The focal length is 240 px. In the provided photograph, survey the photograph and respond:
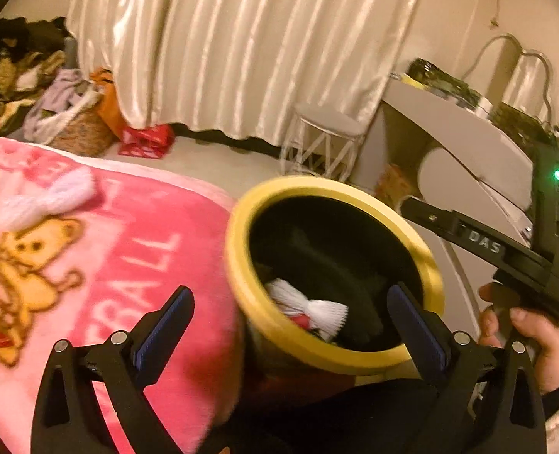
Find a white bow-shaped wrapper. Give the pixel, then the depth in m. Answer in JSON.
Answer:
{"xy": [311, 307], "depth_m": 0.408}

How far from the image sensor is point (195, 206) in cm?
27.9

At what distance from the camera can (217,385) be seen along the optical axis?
6.01 inches

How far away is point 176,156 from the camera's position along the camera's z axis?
4.108 ft

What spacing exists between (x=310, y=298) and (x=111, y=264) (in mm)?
337

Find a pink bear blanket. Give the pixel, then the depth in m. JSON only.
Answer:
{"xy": [134, 256], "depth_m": 0.202}

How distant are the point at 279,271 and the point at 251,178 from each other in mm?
931

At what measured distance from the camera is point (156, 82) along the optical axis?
1037 mm

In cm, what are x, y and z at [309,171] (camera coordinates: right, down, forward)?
(18.0, -33.5, 140.6)

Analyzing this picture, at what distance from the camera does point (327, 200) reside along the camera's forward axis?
34.5 centimetres

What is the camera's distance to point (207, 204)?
0.293 m

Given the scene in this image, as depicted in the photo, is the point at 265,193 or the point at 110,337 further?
the point at 265,193

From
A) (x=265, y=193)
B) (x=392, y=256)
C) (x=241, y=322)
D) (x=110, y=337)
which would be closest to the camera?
(x=110, y=337)

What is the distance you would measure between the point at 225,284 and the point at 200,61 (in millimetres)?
1275

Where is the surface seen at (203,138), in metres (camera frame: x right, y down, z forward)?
(-0.495, -0.570, 1.404)

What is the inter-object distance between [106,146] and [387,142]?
5.572 feet

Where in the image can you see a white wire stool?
[327, 133]

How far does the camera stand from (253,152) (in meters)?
1.452

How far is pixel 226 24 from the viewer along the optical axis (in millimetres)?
862
